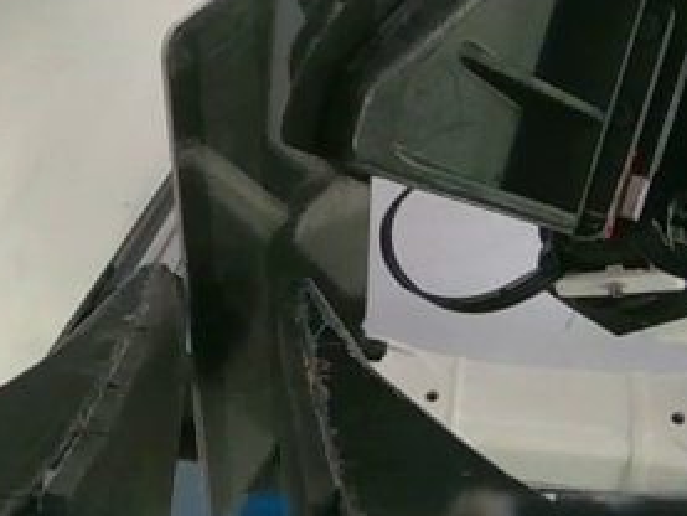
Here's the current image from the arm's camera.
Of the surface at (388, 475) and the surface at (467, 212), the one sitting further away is the surface at (467, 212).
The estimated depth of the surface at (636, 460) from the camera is 0.53 m.
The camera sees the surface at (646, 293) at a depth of 0.35 m.
